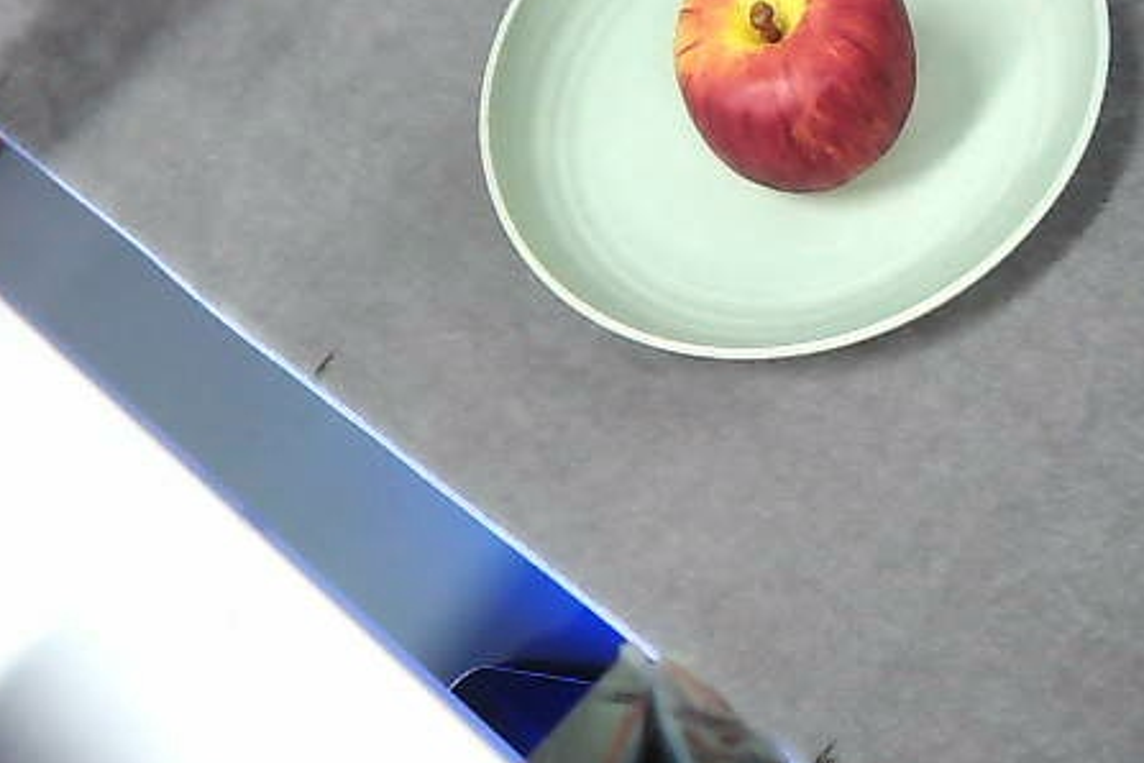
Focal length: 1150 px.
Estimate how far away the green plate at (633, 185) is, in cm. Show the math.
Actual span ~ 20.1 cm
Edges: (479, 106), (1101, 106)
Span in pixels = 1101 - 479 = 622 px
Distance from the camera = focal length * actual span / span in pixels = 1150 * 20.1 / 622 = 37.2 cm
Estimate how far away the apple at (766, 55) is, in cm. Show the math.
Actual span ~ 7.0 cm
Edges: (674, 55), (914, 55)
Span in pixels = 914 - 674 = 240 px
Distance from the camera = focal length * actual span / span in pixels = 1150 * 7.0 / 240 = 33.5 cm
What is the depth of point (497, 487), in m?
0.38
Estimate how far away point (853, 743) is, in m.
0.33
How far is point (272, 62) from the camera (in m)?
0.46
